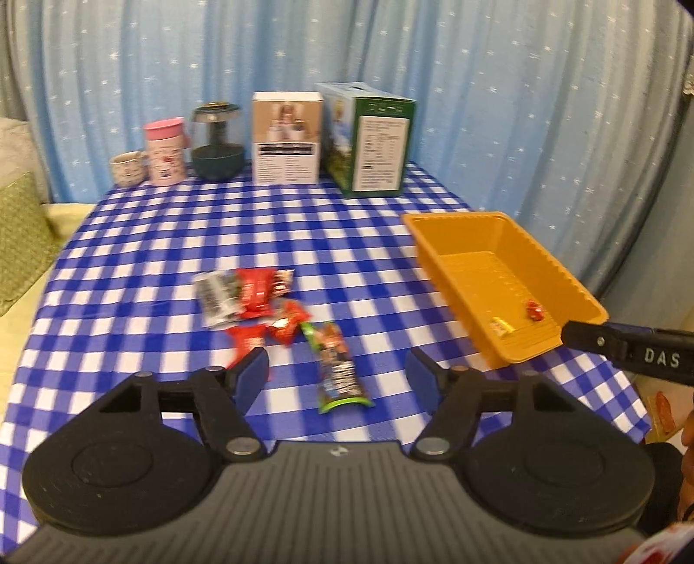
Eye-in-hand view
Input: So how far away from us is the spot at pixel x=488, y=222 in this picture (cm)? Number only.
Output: 50.7
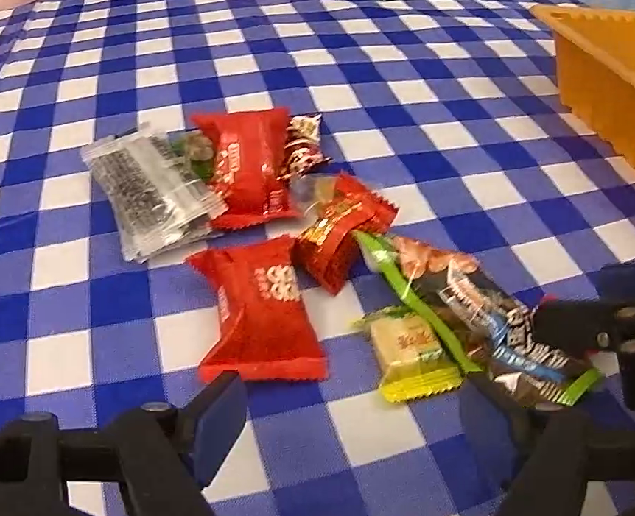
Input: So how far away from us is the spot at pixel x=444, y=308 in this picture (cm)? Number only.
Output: 20.6
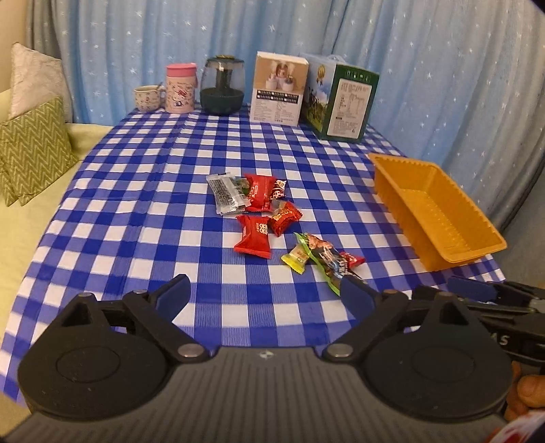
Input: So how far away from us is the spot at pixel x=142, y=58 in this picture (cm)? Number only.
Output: 82.6
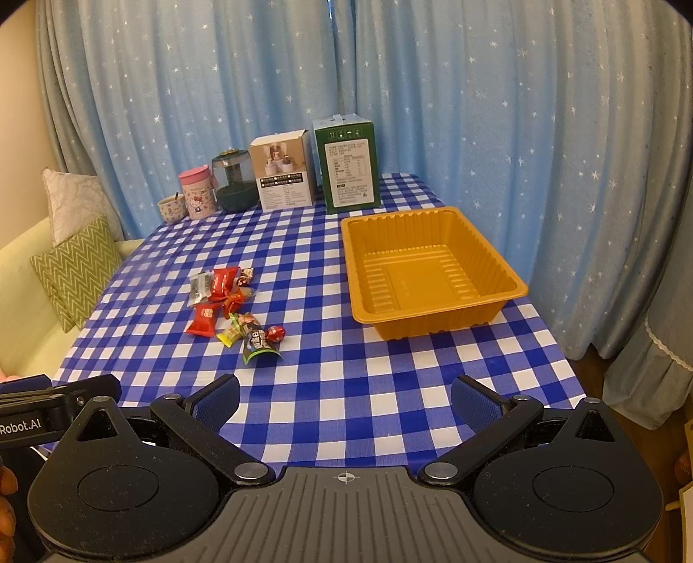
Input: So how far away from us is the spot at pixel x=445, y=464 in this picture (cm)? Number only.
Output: 5.8
